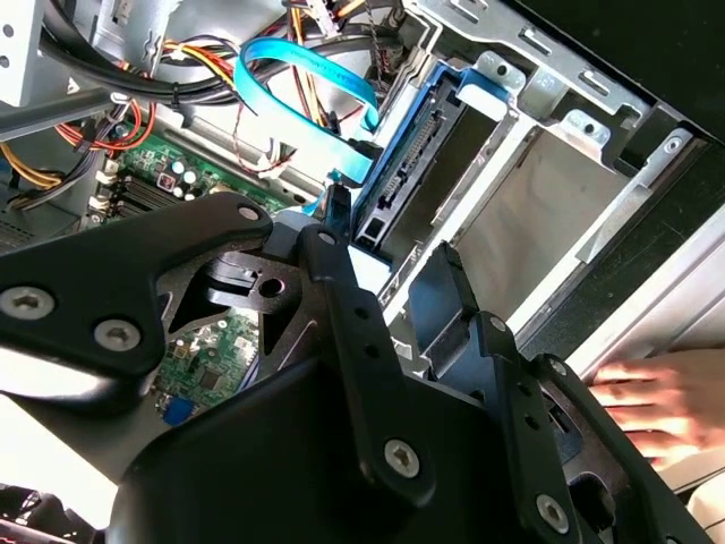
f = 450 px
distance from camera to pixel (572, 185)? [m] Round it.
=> 0.21 m.
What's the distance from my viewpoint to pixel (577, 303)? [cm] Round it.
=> 16 cm.
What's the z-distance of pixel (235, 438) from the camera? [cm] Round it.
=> 6 cm.
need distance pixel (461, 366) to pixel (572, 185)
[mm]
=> 143 mm.
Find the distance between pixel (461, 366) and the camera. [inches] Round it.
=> 4 in.
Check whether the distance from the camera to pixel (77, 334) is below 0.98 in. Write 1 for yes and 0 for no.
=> 0
